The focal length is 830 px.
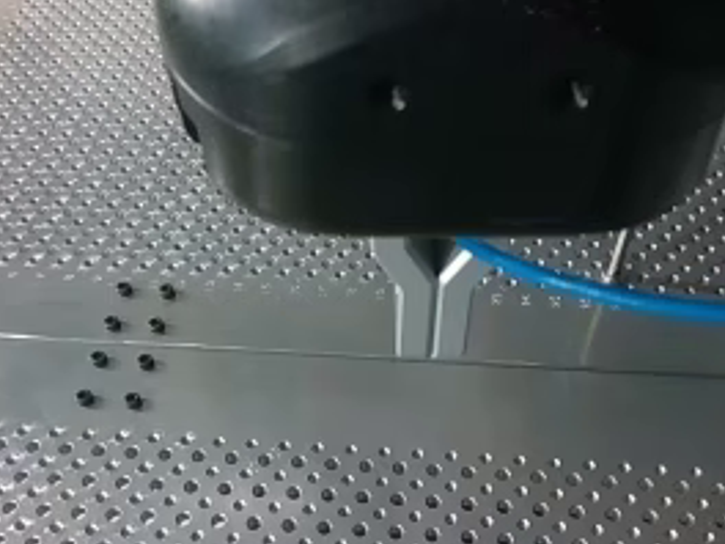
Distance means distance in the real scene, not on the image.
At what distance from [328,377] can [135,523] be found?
0.143 meters

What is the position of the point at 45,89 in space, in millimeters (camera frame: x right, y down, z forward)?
(-276, -158, 738)

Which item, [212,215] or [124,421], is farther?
[212,215]

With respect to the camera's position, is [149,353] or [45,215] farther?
[45,215]

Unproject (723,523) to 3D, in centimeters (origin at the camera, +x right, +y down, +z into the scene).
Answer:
(20.2, 14.0, 46.1)

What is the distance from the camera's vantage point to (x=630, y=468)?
0.482 meters

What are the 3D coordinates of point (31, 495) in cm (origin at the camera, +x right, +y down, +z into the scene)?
(-19.1, 12.9, 47.9)

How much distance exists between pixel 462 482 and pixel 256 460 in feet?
0.398

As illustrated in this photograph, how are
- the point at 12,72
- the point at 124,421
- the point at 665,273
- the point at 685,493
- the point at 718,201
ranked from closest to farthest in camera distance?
1. the point at 685,493
2. the point at 124,421
3. the point at 665,273
4. the point at 718,201
5. the point at 12,72

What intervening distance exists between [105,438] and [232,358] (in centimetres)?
9.1

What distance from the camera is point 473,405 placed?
0.512 m

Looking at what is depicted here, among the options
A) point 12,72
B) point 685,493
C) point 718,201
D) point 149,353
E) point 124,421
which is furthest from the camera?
point 12,72

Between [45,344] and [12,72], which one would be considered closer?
[45,344]

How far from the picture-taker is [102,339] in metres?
0.552

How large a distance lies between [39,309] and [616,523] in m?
0.395

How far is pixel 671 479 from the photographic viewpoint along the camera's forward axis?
476 millimetres

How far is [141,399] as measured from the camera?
51.8 centimetres

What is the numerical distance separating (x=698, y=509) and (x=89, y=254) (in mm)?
436

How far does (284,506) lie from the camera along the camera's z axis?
0.469 m

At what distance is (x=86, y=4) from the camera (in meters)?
0.830

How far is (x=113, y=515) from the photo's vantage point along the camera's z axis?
0.472 metres

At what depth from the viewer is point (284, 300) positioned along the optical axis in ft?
1.874

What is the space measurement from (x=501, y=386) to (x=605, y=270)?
0.417 feet
